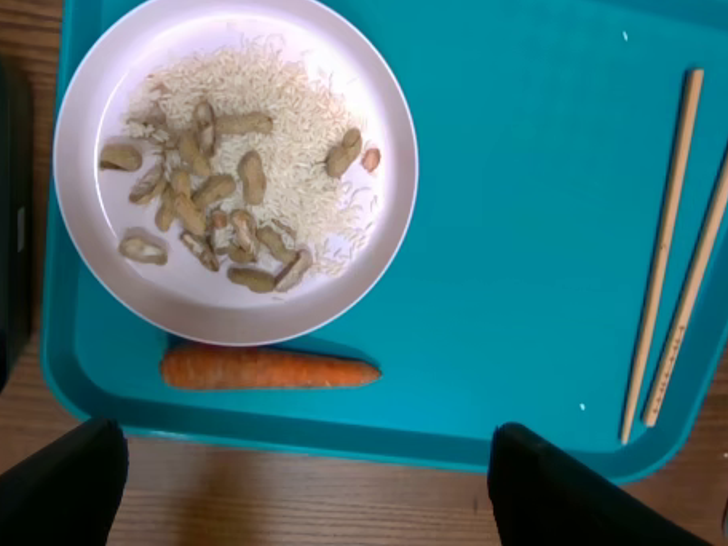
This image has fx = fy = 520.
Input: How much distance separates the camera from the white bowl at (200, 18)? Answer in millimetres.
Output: 257
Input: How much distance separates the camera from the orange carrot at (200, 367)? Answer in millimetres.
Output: 287
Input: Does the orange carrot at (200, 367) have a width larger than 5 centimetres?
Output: Nope
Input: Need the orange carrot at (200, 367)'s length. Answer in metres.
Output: 0.127
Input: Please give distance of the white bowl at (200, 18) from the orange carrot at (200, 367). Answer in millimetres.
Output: 183
